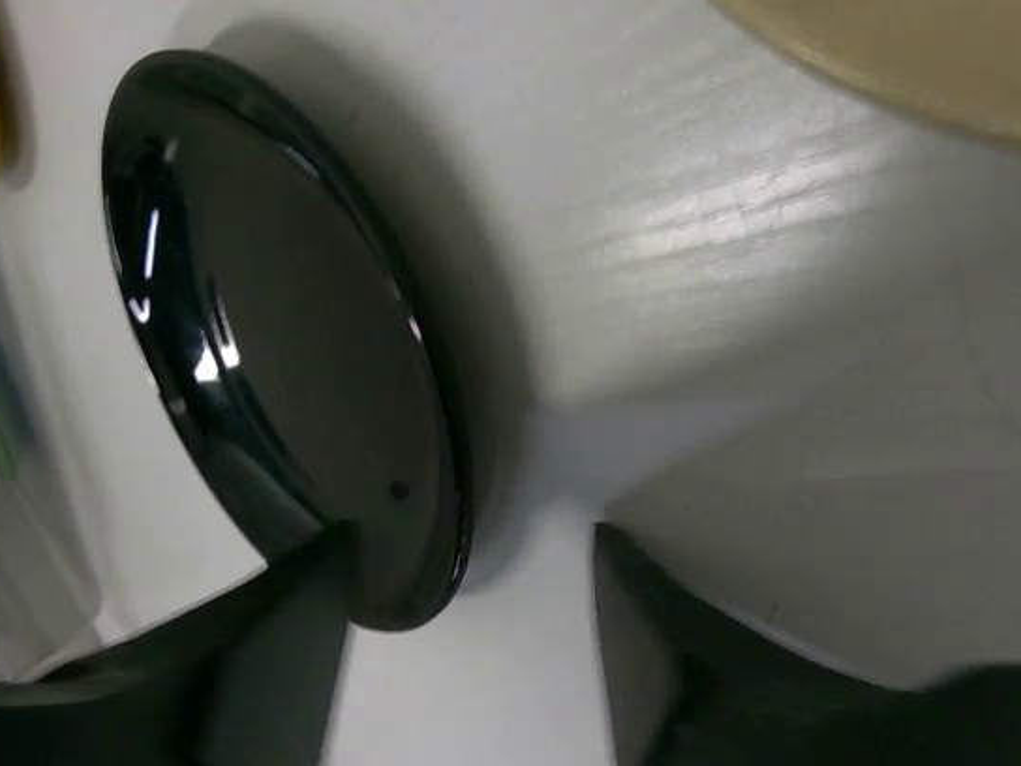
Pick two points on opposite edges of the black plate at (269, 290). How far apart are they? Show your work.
Real span ≈ 14.5 cm
Edges: (169, 50), (407, 628)
Span in the image = √((407 - 169)² + (628 - 50)²) = 625 px
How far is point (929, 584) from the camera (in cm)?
10.7
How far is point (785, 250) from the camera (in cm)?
10.1
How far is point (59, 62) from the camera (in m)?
0.235
